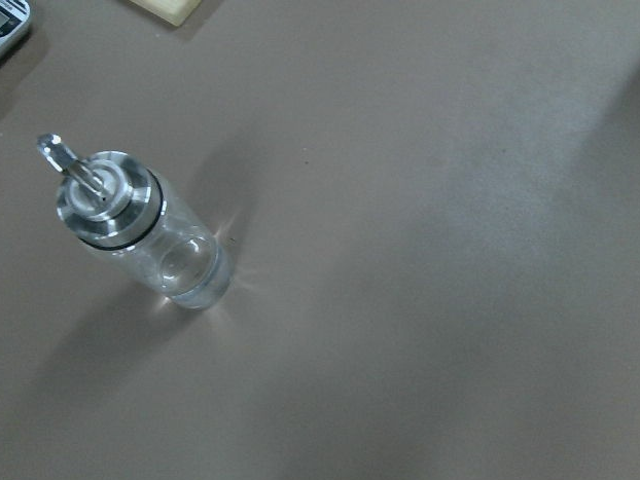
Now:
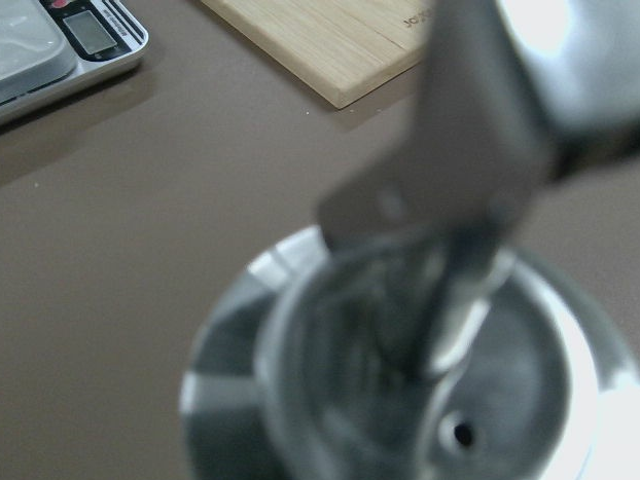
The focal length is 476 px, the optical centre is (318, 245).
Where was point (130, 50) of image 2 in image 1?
[20, 21]
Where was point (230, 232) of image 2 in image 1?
[132, 131]
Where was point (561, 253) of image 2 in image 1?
[325, 91]
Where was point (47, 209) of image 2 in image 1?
[15, 147]
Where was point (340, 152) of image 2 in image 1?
[185, 59]
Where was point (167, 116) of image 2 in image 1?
[65, 63]
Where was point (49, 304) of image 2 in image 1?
[43, 201]
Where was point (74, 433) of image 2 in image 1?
[85, 258]
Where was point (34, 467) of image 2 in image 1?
[72, 278]
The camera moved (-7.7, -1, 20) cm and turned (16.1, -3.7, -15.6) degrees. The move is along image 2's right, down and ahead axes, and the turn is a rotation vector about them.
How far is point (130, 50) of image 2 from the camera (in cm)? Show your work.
In image 1: (20, 21)
Lens distortion: small
Corrected for the turn = (20, 21) rotated by (-16.1, 3.7, 15.6) degrees = (132, 115)
Parallax in y = 115 − 50 = 65 px
Pixels from centre = 115 − 245 = -130 px
Depth = (focal length × move down − pixels from centre × move ahead) / parallax = (476 × (-1) − (-130) × 20) / 65 = (-476 − (-2600)) / 65 = 2124 / 65 = 32.7 cm
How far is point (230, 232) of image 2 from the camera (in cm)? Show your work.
In image 1: (132, 131)
Lens distortion: small
Corrected for the turn = (132, 131) rotated by (-16.1, 3.7, 15.6) degrees = (190, 227)
Parallax in x = 190 − 230 = -40 px
Pixels from centre = 190 − 318 = -128 px
Depth = (focal length × move right − pixels from centre × move ahead) / parallax = (476 × (-7.7) − (-128) × 20) / (-40) = (-3665.2 − (-2560)) / (-40) = -1105.2 / (-40) = 27.6 cm
